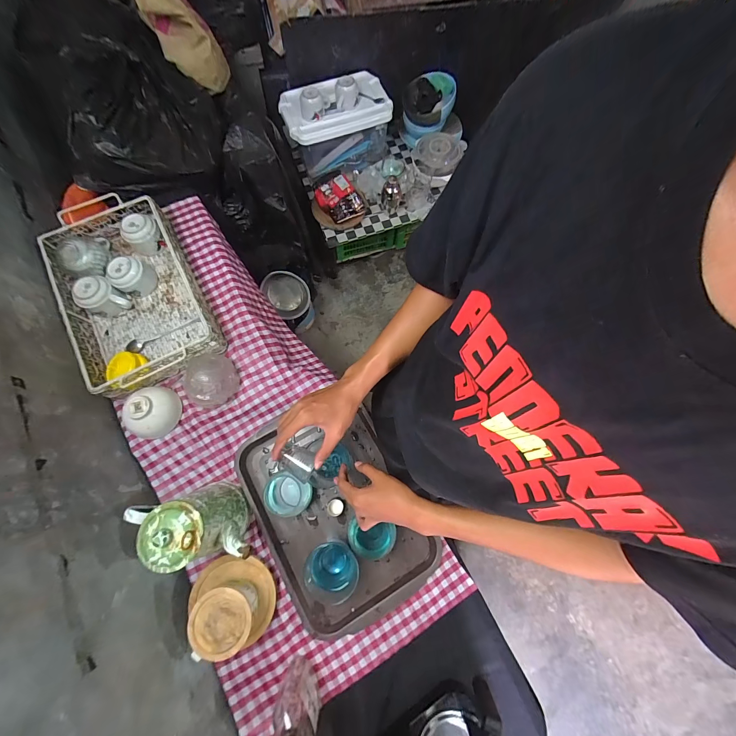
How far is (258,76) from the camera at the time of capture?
1108mm

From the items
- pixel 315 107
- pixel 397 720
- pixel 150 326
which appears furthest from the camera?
pixel 315 107

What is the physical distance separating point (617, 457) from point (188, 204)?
1.003 m

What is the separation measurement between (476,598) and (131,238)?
3.541ft

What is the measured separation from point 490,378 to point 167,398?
0.652 metres

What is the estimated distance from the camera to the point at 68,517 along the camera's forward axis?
0.473 m

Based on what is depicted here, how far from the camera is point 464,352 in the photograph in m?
0.294

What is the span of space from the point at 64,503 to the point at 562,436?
0.668 metres

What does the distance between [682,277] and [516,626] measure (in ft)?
5.156

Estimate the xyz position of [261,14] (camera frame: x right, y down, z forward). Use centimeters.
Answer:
(-34.5, -114.6, 103.0)

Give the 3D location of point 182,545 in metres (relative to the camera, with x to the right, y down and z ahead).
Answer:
(-0.273, 0.261, 0.468)

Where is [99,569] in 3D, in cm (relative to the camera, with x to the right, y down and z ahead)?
(-40.5, 30.5, 48.0)

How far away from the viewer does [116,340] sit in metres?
0.726

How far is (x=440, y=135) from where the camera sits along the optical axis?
1312 mm

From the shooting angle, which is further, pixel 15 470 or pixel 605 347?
pixel 15 470

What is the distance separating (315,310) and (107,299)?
981 millimetres

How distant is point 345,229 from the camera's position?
126.1 cm

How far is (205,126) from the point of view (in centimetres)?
84.6

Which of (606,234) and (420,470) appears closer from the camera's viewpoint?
(606,234)

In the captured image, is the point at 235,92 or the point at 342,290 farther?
the point at 342,290

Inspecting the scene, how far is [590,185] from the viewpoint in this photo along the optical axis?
6.93 inches

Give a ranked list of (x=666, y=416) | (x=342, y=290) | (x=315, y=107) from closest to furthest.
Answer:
(x=666, y=416) → (x=315, y=107) → (x=342, y=290)

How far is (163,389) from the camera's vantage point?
0.681 meters
